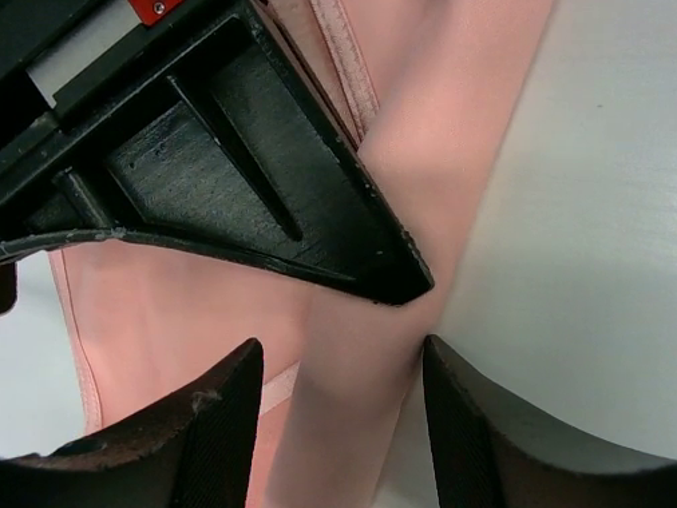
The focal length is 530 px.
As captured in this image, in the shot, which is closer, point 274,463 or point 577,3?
point 577,3

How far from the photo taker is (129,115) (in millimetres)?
120

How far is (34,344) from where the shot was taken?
277 millimetres

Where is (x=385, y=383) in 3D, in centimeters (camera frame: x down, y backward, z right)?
(3.8, -15.3, 1.4)

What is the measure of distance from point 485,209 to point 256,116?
0.216ft

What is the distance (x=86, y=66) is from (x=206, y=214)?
40 millimetres

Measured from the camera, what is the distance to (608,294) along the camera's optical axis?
4.95 inches

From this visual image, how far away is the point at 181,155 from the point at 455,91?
2.88 inches

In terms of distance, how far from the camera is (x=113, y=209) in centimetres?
12.7

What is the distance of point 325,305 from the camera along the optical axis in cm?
16.2

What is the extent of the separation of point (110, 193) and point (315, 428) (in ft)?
0.304

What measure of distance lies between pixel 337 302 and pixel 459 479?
7.0cm

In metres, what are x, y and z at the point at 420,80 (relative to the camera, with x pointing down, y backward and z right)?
(-0.047, -0.145, 0.022)

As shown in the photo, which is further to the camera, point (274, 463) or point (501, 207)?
point (274, 463)

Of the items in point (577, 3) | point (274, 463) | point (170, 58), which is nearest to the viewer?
point (170, 58)

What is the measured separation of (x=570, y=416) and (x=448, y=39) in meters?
0.103

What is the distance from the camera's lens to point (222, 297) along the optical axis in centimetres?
19.9

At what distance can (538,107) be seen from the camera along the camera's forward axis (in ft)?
0.452

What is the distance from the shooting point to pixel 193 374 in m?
0.207

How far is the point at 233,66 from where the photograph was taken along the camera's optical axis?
0.398ft

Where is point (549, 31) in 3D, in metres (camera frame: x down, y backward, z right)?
(-0.058, -0.138, 0.055)

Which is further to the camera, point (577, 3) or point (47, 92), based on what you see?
point (577, 3)

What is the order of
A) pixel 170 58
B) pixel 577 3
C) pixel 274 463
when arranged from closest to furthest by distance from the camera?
pixel 170 58 < pixel 577 3 < pixel 274 463
